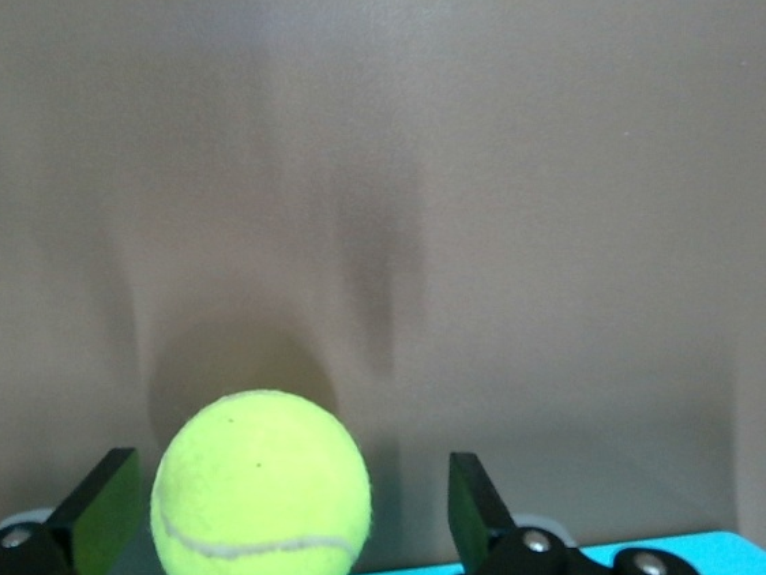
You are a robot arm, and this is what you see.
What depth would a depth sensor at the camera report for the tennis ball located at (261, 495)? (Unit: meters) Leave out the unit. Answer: 0.14
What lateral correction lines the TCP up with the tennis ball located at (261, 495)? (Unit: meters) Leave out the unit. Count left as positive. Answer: +0.01
